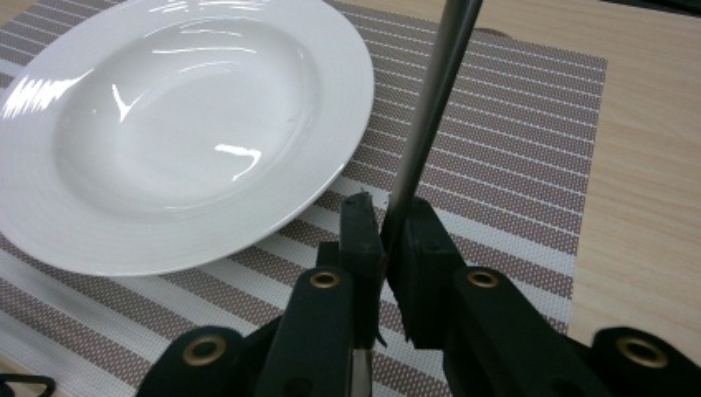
the camera and the white plate at (174, 124) less than 0.12 m apart? (Y/N)
N.
How far off is the striped placemat at (511, 149) from whoever took this picture, in m? Leave out the unit.
0.208
Find the distance between point (96, 119) and the camera. I need it in m. Leave out the unit.
0.220
From this vantage point, how far off is point (149, 144), in m? Leave out the unit.
0.217
Range to point (176, 75), in m? Leave out the unit.
0.244
